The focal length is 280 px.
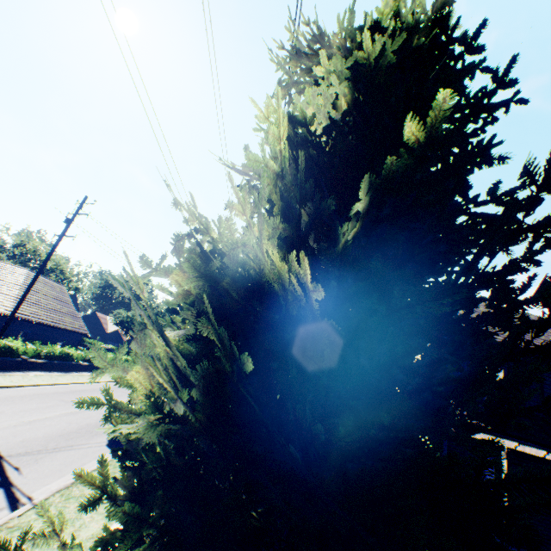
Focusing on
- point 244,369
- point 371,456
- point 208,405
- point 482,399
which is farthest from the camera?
point 482,399

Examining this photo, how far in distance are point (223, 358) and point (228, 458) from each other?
15.3 inches

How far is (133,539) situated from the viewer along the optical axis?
112cm

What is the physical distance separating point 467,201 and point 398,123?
0.77 meters

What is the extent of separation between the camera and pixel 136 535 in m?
1.14

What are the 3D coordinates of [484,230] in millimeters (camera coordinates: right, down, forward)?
(1570, -340, 2072)

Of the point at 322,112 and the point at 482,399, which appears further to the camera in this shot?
the point at 482,399

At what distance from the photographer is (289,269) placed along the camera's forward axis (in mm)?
1375

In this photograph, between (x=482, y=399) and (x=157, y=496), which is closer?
(x=157, y=496)

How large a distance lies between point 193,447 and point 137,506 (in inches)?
11.6

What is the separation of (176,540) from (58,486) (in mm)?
9645

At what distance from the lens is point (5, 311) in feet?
70.3

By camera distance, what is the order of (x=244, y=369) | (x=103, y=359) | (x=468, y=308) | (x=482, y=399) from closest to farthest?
(x=244, y=369)
(x=103, y=359)
(x=468, y=308)
(x=482, y=399)

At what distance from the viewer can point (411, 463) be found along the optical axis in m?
1.31

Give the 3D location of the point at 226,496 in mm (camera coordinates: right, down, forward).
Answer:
(-224, 1019, 1271)

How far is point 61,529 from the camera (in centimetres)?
179

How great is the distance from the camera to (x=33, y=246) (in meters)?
57.3

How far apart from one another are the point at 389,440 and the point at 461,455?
1279 centimetres

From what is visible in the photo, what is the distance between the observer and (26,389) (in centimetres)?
1631

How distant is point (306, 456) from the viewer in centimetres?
140

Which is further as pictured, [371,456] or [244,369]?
[371,456]

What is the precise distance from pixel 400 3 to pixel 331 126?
1591mm

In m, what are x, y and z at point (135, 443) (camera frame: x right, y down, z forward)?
(-1.06, 1.27, 2.08)
